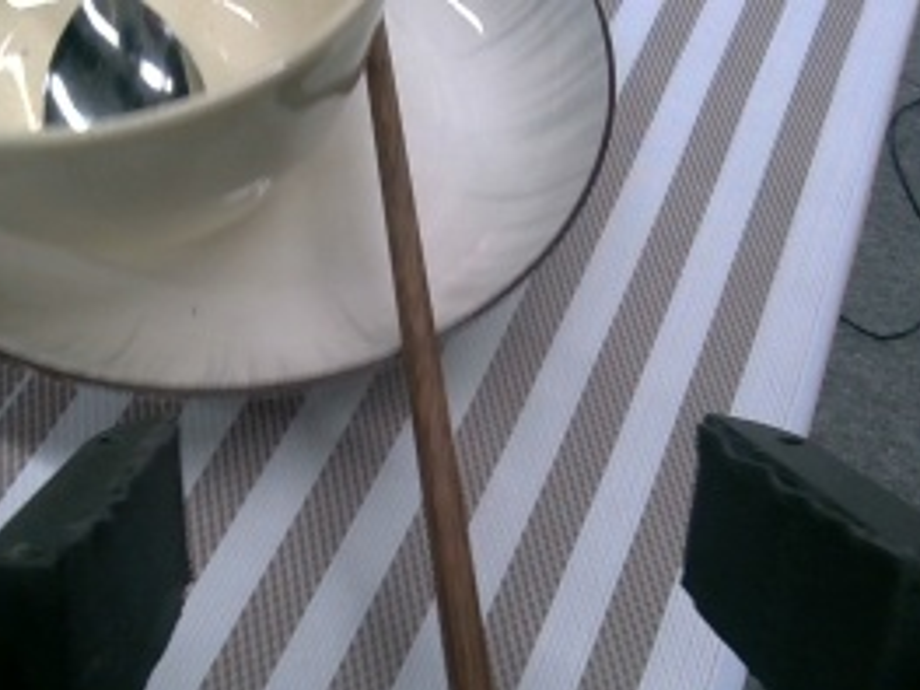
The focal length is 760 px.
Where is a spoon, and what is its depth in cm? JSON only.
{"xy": [124, 54], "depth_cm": 15.4}
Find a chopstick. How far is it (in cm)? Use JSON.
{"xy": [425, 376], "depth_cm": 14.0}
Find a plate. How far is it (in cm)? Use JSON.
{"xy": [64, 299], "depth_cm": 16.9}
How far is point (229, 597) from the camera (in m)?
0.156
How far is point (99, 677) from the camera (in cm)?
7.1
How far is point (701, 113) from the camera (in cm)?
21.5
